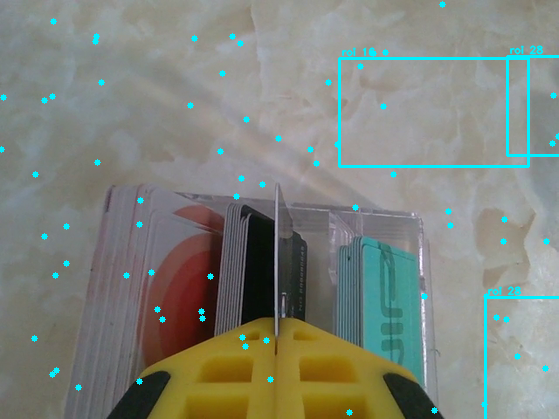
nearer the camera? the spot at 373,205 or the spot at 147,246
I'd say the spot at 147,246.
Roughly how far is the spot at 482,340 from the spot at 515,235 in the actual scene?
Best guess: 5.4 cm.
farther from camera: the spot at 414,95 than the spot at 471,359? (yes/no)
Yes.
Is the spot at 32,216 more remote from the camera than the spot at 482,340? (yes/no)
Yes.
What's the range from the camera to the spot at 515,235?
Maybe 16.6 cm.
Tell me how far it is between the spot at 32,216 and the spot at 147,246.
approx 13.6 cm
